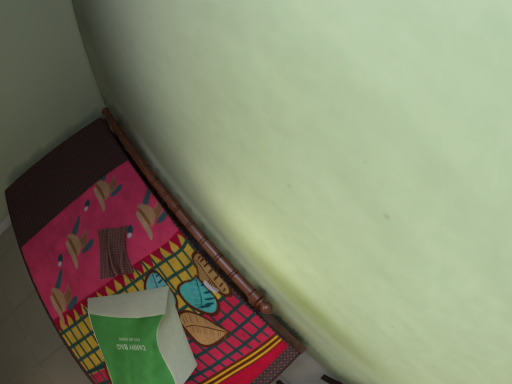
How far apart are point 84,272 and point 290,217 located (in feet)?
3.64

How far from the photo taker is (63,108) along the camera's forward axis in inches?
46.76

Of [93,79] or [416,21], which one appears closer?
[416,21]

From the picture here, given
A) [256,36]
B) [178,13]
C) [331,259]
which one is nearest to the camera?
[256,36]

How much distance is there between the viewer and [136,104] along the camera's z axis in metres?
0.74

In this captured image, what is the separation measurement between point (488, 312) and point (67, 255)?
148.9 cm

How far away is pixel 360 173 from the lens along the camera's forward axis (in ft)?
0.78

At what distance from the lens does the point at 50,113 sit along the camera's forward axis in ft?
3.69

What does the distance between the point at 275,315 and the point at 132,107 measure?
118.6 centimetres

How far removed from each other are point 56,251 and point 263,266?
1.09 m

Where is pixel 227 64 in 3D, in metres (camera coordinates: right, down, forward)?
(-0.037, -0.166, 0.287)

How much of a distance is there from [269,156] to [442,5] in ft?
0.94

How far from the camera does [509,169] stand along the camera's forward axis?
0.11 meters

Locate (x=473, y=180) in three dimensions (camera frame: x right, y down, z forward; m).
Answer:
(0.175, -0.009, 0.141)

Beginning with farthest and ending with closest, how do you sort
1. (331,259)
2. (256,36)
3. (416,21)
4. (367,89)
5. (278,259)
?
(278,259) → (331,259) → (256,36) → (367,89) → (416,21)

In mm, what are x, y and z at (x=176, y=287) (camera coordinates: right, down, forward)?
(-363, 436, 1015)

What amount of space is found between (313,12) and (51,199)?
1.54 m

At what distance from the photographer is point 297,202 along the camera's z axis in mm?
366

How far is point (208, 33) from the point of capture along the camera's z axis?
271 mm

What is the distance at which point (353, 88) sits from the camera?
186 mm

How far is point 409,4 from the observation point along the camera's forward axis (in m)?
0.10

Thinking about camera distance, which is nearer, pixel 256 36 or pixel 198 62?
pixel 256 36

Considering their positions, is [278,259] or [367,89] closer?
[367,89]
